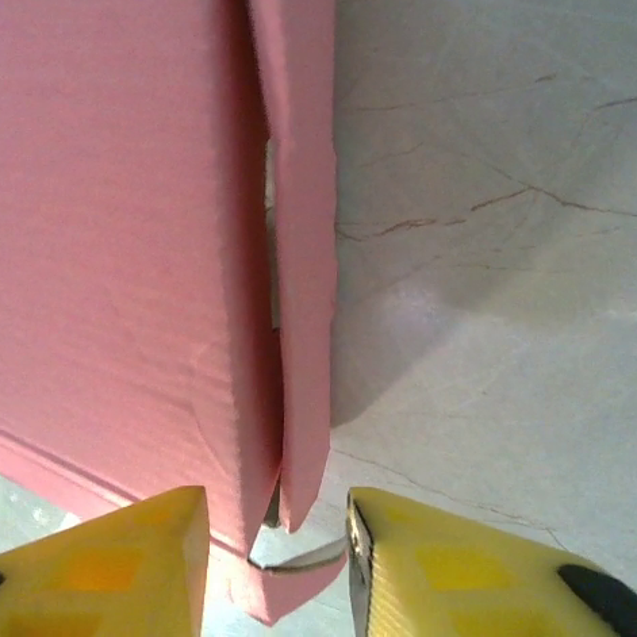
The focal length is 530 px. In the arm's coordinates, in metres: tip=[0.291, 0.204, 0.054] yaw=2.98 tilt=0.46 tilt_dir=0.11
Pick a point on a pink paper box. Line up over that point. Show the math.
Pink paper box: pixel (35, 112)
Spot straight below the gripper: (357, 366)
Offset right in the image ≈ -0.075 m
Offset up in the image ≈ 0.055 m
Image right, in the arm's axes = (cos(yaw), sin(yaw)) = (cos(2.98), sin(2.98)) = (-0.987, 0.161)
Image up, in the arm's axes = (-sin(yaw), cos(yaw)) = (-0.161, -0.987)
Move = offset right × image right + offset up × image up = -0.075 × (-0.987, 0.161) + 0.055 × (-0.161, -0.987) = (0.065, -0.066) m
Goal = tip + move = (0.291, 0.204) + (0.065, -0.066) = (0.356, 0.138) m
Length of the move = √(0.065² + (-0.066)²) = 0.093 m
Lined up already (within 0.02 m)? 0.093 ≥ 0.02, so no
